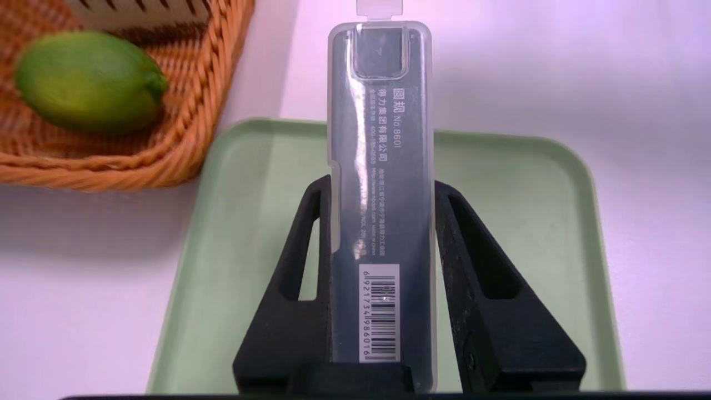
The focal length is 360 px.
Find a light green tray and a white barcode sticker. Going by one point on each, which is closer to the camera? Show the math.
Light green tray: pixel (519, 176), depth ~ 25.5 cm
White barcode sticker: pixel (379, 304), depth ~ 14.6 cm
Compare the depths: 14.6 < 25.5
Closer: white barcode sticker
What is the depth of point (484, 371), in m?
0.096
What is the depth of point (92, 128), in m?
0.224
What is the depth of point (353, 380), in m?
0.078
